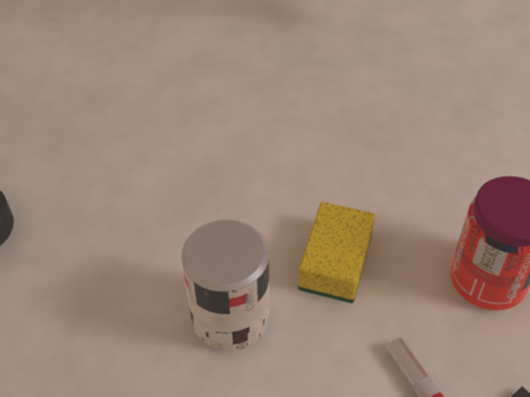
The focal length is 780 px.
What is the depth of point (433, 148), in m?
0.877
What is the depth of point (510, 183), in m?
0.689
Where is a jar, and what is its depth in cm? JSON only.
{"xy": [495, 246], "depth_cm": 66.8}
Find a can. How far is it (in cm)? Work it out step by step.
Location: (227, 284)
Edges: (186, 285), (269, 284)
Span in pixels = sqrt((269 - 186)**2 + (285 - 284)**2) = 83 px
Physical span ~ 7.1 cm
Depth = focal length * physical span / span in pixels = 780 * 7.1 / 83 = 66.7 cm
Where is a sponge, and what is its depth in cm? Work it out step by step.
Location: (335, 252)
Edges: (323, 296), (347, 207)
Span in pixels = sqrt((347 - 323)**2 + (296 - 207)**2) = 92 px
Physical span ~ 9.3 cm
Depth = focal length * physical span / span in pixels = 780 * 9.3 / 92 = 78.8 cm
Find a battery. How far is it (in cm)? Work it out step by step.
Location: (412, 369)
Edges: (405, 377), (422, 365)
Span in pixels = sqrt((422 - 405)**2 + (377 - 365)**2) = 21 px
Physical span ~ 1.8 cm
Depth = focal length * physical span / span in pixels = 780 * 1.8 / 21 = 66.9 cm
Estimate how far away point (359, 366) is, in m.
0.706
